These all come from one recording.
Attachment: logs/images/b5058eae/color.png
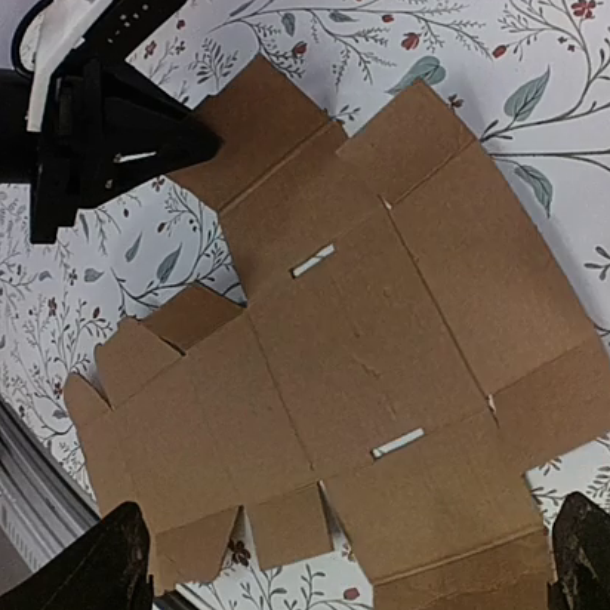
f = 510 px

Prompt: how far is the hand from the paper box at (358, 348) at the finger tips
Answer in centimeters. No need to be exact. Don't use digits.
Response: Sixteen centimetres.

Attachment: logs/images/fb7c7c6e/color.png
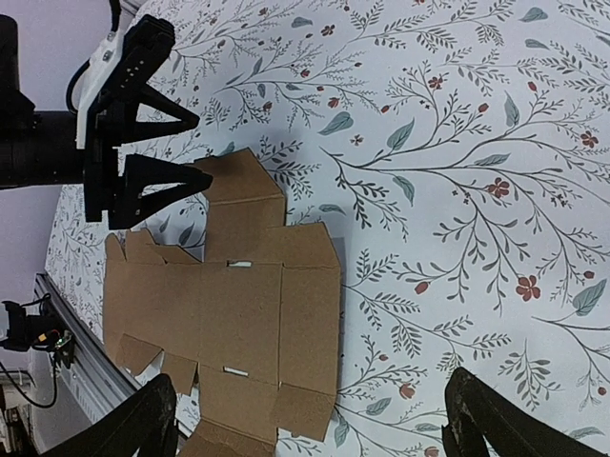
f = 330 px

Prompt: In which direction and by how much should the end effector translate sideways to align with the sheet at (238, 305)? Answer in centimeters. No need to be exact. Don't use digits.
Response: Six centimetres to the left.

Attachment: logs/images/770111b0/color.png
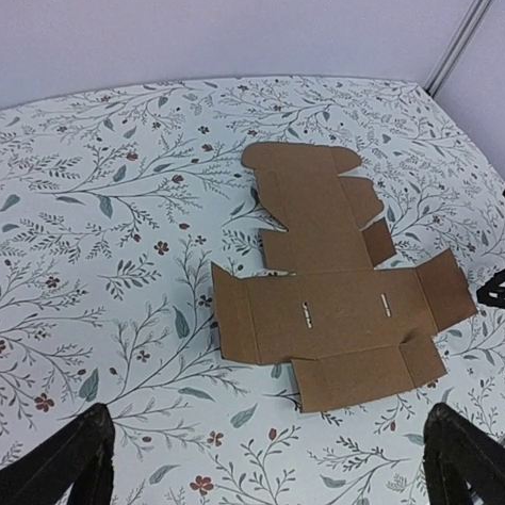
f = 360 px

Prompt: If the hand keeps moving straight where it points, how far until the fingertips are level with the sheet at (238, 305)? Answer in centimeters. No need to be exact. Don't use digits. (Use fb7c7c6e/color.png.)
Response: Eighteen centimetres.

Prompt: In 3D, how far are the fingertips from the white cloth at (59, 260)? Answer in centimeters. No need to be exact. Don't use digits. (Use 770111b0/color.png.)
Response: Thirty-five centimetres.

